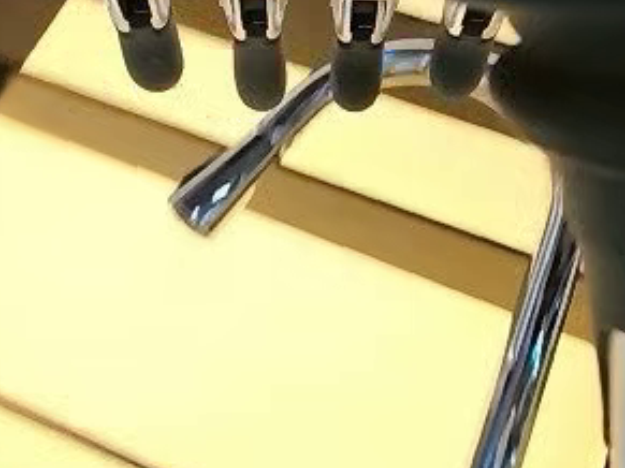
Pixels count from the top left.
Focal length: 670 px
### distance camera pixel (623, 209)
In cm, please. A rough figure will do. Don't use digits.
six centimetres

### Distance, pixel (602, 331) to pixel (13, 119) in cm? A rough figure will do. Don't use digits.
sixty-nine centimetres

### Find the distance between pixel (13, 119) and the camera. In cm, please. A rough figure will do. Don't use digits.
sixty-six centimetres

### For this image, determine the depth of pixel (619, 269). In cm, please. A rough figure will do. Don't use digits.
seven centimetres

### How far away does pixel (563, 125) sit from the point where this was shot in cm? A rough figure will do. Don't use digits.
six centimetres

